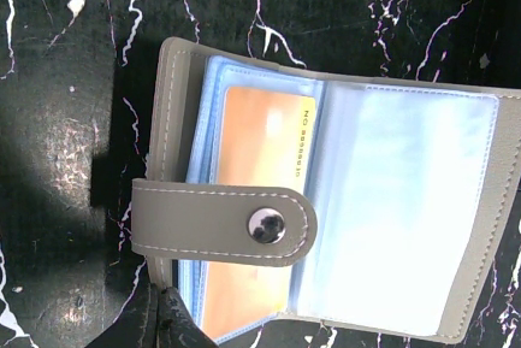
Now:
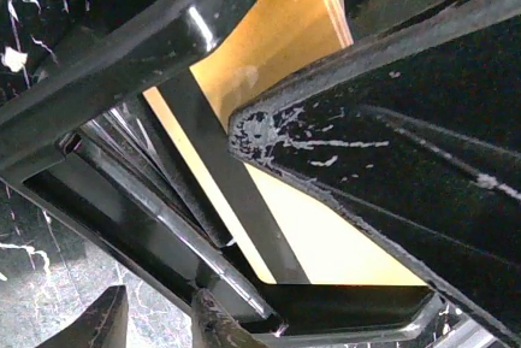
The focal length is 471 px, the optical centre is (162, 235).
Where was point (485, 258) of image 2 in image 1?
out of view
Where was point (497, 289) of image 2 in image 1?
out of view
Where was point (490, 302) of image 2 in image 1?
out of view
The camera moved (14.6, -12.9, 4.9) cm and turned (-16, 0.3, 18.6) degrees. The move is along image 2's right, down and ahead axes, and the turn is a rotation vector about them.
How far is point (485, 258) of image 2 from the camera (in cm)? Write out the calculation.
In image 1: out of view, so can't triangulate
Estimated depth ~ 8.6 cm
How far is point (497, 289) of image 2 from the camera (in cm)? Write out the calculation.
In image 1: out of view, so can't triangulate
Estimated depth ~ 8.4 cm
